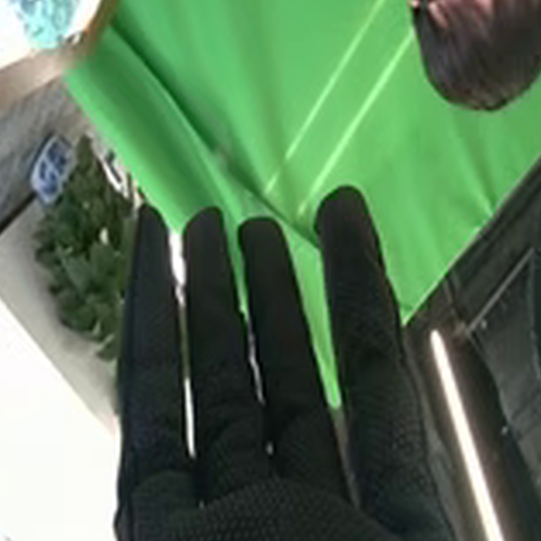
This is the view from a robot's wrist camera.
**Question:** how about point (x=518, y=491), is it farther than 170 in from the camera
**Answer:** Nope.

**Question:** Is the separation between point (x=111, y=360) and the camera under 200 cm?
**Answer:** Nope.

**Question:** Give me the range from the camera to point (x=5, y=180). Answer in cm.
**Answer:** 255.1 cm.

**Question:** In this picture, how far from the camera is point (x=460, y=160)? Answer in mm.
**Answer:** 1443 mm.

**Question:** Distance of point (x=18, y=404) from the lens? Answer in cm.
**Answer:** 284.6 cm.

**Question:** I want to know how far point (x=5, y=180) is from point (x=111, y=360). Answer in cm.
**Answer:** 99.0 cm.

